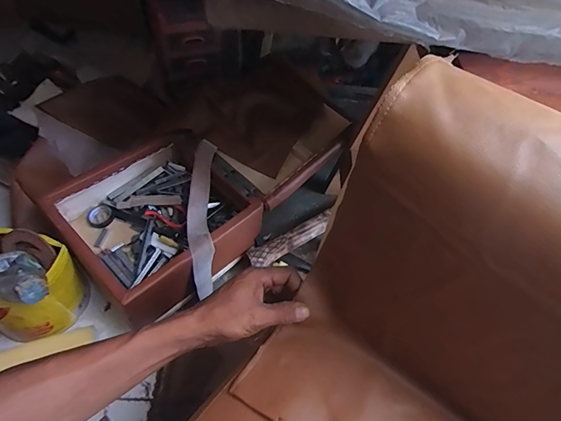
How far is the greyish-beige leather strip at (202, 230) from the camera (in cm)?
73.1
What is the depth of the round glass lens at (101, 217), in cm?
74.3
